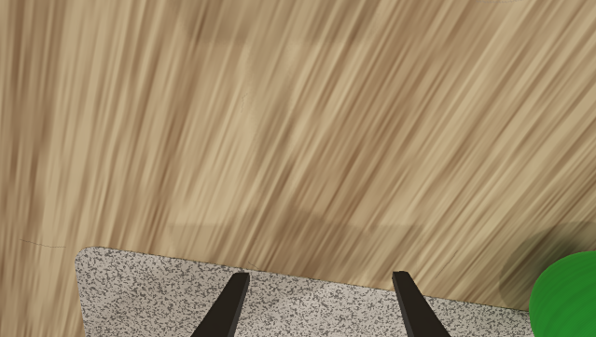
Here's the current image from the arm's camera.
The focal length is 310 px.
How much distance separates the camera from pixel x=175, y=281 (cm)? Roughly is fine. 17
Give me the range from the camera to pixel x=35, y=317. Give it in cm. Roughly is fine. 19
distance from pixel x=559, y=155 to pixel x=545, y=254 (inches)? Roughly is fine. 2
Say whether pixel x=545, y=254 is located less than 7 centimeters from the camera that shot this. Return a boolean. false
